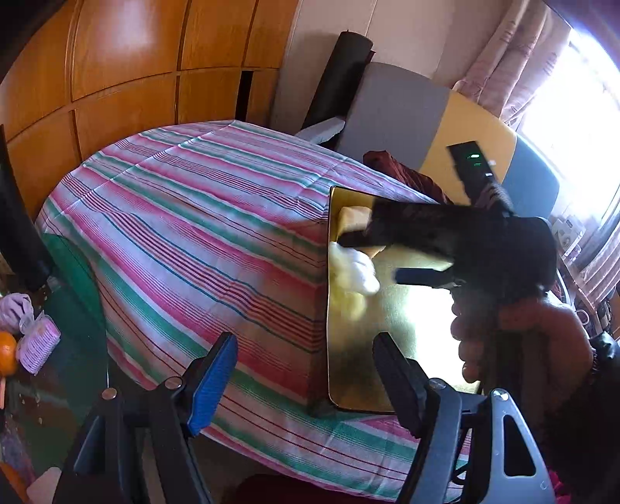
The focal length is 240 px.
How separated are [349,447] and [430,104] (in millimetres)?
1117

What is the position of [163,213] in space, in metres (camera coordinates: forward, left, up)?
(0.277, 0.193, 0.077)

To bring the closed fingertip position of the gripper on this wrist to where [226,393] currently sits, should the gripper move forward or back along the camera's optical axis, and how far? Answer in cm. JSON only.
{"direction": "forward", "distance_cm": 3.2}

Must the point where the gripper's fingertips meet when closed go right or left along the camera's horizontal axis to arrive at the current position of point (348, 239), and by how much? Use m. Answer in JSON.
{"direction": "right", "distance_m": 0.036}

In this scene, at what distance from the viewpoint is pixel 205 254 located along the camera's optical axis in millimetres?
249

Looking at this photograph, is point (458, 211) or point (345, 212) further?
point (345, 212)

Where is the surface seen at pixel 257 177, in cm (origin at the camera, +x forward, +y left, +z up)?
(37.7, 8.0, 15.6)

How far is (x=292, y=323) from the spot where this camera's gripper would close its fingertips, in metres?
0.089

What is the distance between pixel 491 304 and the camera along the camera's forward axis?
11.5cm

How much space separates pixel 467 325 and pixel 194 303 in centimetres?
22.5

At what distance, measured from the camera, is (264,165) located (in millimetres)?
412

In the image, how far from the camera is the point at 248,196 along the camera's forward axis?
1.103 feet

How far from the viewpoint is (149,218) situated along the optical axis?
26.6cm

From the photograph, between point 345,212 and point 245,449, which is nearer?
point 245,449

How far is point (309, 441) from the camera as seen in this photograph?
15.1 centimetres

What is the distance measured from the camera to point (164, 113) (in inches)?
21.93

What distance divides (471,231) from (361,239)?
83mm

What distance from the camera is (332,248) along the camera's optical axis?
0.704 ft

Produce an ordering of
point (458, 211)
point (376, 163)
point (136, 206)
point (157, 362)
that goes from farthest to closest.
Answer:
1. point (376, 163)
2. point (136, 206)
3. point (157, 362)
4. point (458, 211)

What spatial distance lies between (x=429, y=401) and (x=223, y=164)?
44.9 cm

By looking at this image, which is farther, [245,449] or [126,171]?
[126,171]

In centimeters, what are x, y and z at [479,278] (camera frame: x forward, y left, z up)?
(10.5, -9.5, -0.5)

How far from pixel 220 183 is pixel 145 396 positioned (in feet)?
1.143

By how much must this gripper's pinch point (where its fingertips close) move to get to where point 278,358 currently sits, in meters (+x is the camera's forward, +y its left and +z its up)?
(0.062, 0.022, -0.040)

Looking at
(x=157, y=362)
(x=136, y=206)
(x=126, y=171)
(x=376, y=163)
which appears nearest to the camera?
(x=157, y=362)

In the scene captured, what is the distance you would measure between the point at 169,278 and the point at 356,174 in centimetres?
40.8

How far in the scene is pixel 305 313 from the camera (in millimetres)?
229
